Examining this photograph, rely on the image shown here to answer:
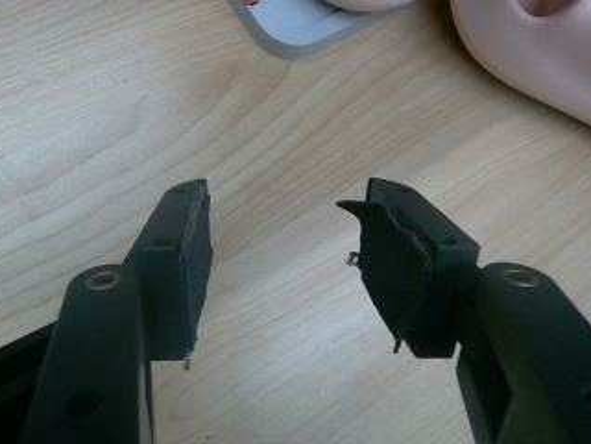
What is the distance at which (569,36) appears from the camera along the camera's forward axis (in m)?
0.212

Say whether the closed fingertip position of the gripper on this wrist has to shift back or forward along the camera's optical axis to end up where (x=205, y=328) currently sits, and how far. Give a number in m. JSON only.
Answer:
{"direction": "forward", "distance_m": 0.058}

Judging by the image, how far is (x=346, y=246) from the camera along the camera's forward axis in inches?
7.80

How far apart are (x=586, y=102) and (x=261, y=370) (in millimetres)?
233

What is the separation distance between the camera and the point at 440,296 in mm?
84

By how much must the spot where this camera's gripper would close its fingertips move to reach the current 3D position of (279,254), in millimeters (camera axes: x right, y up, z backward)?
(-7, -8, -74)

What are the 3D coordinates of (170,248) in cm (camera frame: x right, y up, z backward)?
(-2.5, -0.5, -7.9)

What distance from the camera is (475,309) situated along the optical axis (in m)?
0.080

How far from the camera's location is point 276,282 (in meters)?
0.185

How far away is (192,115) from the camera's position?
0.616 feet

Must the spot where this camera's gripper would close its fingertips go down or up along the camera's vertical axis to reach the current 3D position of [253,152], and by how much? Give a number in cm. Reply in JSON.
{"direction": "up", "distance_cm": 4.1}

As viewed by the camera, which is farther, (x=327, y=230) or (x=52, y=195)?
(x=327, y=230)

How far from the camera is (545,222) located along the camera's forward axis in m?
0.237

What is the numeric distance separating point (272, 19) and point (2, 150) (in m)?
0.139

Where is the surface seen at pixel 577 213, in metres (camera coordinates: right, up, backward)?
(0.162, 0.005, -0.245)

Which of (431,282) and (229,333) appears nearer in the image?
(431,282)

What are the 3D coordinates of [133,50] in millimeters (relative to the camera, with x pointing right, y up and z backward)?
(-78, 82, -186)

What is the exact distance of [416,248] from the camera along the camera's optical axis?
8.5 cm

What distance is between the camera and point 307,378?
181mm

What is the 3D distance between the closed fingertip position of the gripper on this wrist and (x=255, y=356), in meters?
0.082

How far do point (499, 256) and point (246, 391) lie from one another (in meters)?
0.150

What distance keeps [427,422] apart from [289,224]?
11.4cm

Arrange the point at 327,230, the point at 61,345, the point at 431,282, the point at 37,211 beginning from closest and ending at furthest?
the point at 61,345, the point at 431,282, the point at 37,211, the point at 327,230

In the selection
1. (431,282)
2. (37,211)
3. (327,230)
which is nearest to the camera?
(431,282)

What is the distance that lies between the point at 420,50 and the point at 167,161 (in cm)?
15.7

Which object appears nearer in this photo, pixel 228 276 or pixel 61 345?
pixel 61 345
